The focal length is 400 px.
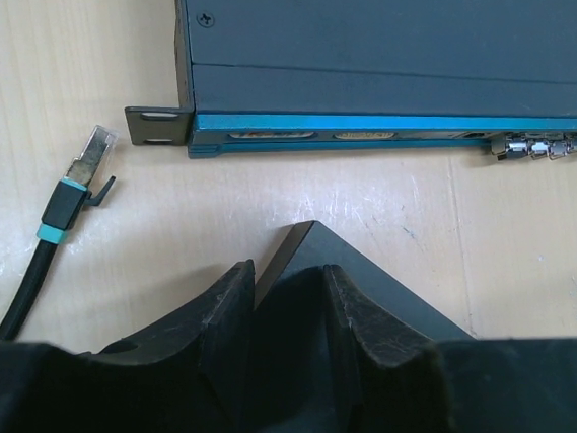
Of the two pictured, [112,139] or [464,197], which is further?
[464,197]

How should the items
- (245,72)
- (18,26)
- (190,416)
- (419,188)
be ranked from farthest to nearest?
1. (419,188)
2. (18,26)
3. (245,72)
4. (190,416)

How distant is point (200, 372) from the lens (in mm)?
65

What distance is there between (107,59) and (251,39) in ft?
0.208

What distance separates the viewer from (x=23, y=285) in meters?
0.138

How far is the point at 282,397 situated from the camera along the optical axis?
0.464 ft

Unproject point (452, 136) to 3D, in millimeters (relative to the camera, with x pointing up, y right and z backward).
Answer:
(38, 79, -188)

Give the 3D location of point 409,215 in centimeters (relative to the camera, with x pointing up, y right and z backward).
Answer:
(0.0, 5.9, -19.1)

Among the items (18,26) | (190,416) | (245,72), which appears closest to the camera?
(190,416)

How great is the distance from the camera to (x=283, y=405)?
14.1cm

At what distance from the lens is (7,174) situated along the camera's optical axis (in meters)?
0.142

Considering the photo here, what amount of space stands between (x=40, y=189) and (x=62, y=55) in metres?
0.050

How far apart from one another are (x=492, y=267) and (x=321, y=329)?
0.111 meters

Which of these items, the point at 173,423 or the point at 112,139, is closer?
the point at 173,423

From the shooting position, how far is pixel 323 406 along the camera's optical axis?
0.147 m

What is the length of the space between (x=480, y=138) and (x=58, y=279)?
0.197m

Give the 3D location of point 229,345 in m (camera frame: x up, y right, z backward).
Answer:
(-0.029, -0.013, -0.090)

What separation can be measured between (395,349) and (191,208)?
11.1 cm

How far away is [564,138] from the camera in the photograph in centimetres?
20.1

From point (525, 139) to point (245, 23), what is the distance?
147mm

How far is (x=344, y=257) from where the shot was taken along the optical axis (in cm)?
15.8

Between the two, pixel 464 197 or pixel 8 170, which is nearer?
pixel 8 170

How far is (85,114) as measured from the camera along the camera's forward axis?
15.1cm
